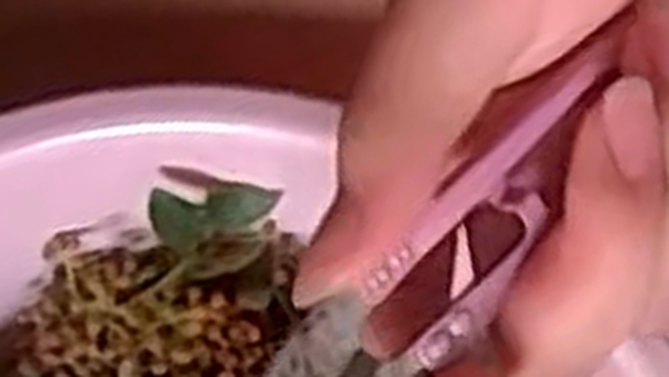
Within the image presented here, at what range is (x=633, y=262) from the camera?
9.45 inches

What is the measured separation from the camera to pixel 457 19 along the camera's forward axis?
0.24 m

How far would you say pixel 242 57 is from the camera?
49.3cm

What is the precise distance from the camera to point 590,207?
23.7 cm

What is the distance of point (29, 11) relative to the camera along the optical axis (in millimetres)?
495

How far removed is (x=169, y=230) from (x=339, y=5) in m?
0.09

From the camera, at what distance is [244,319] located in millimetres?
521

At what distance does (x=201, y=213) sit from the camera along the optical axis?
19.20 inches

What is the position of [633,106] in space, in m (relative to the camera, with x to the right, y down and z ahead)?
(0.046, -0.013, 0.239)

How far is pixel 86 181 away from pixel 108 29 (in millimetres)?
48

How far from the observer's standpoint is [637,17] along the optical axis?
0.834ft

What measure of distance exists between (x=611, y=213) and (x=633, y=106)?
0.02 metres

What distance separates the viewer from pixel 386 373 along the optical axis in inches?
9.80

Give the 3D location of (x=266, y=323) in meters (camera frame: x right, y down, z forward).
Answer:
(-0.022, 0.044, 0.528)

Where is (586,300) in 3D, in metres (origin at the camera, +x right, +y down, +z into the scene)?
(0.039, 0.017, 0.242)

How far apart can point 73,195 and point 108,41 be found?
50mm
